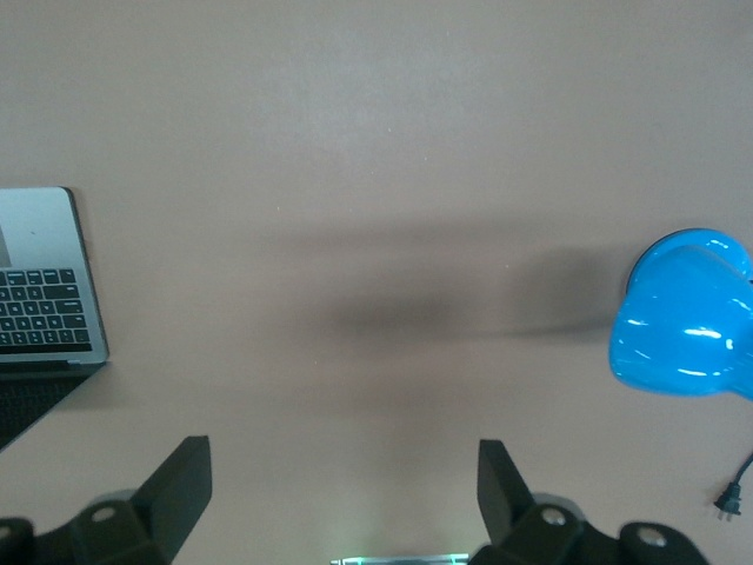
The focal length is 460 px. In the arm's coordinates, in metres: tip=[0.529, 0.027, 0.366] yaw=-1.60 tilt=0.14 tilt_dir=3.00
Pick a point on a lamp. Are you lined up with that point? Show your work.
Lamp: at (684, 324)
Spot straight below the gripper: (371, 255)
Gap right in the image ≈ 0.208 m
Gap up in the image ≈ -0.002 m
Image right, in the arm's axes = (cos(yaw), sin(yaw)) = (cos(-1.60), sin(-1.60)) = (-0.029, -1.000)
Image up, in the arm's axes = (-sin(yaw), cos(yaw)) = (1.000, -0.029)
Move = gap right × image right + gap up × image up = 0.208 × (-0.029, -1.000) + (-0.002) × (1.000, -0.029) = (-0.008, -0.208) m
New position = tip + move = (0.529, 0.027) + (-0.008, -0.208) = (0.521, -0.181) m
Length of the move = √((-0.008)² + (-0.208)²) = 0.208 m
Lined up (within 0.02 m)? 0.208 ≥ 0.02, so no
